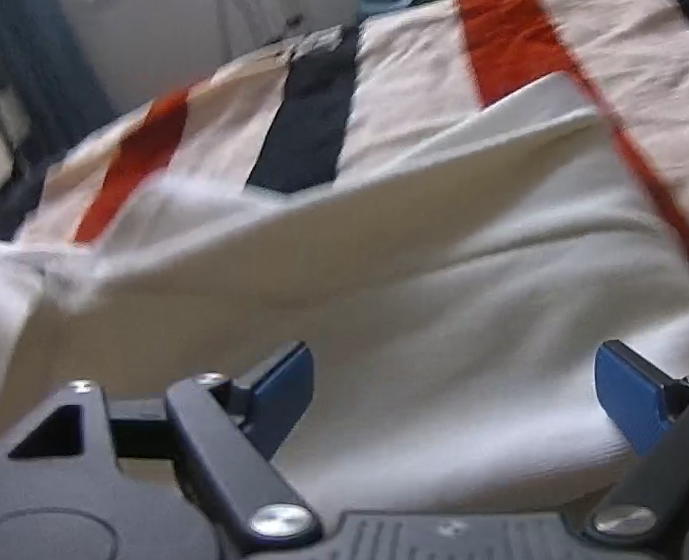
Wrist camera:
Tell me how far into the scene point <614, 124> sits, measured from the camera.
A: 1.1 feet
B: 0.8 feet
A: 1.1 feet
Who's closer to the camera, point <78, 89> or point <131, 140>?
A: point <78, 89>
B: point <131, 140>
B: point <131, 140>
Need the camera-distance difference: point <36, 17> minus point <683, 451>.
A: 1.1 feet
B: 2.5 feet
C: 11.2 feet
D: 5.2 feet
D: 5.2 feet
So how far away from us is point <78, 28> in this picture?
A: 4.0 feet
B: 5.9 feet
B: 5.9 feet
